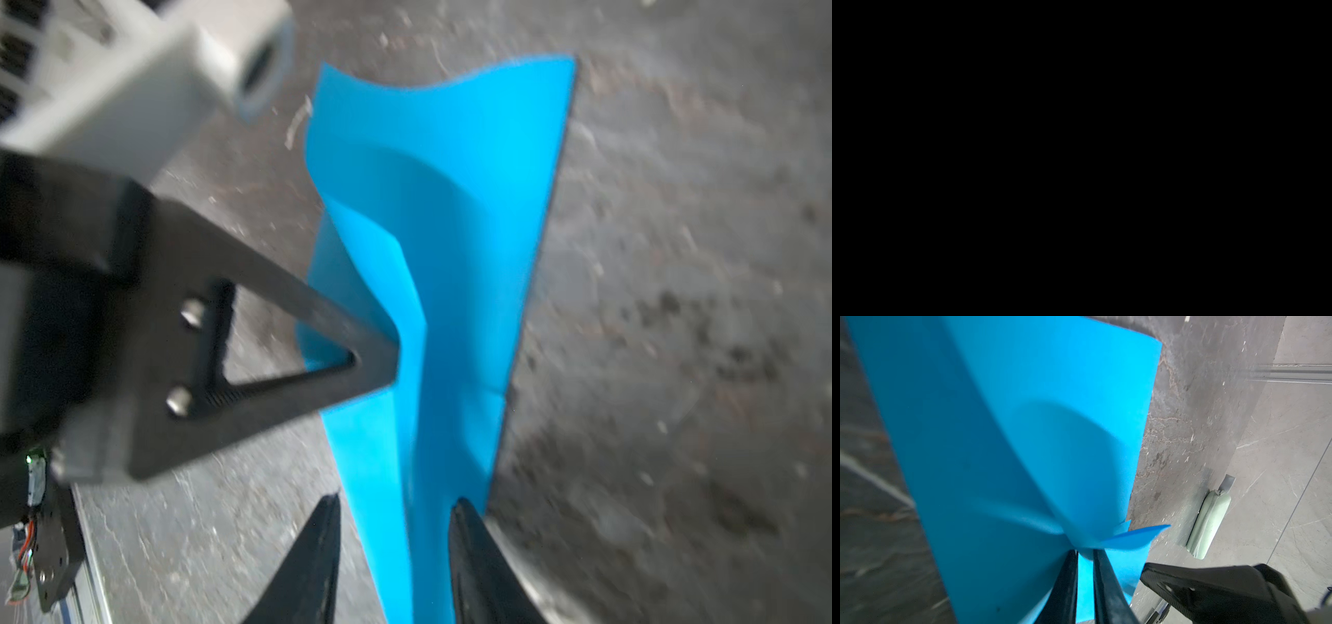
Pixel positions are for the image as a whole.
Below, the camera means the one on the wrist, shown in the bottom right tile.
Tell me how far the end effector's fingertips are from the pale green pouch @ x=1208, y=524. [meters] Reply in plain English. From the fingertips, the distance to the pale green pouch @ x=1208, y=524 comes to 0.440 meters.
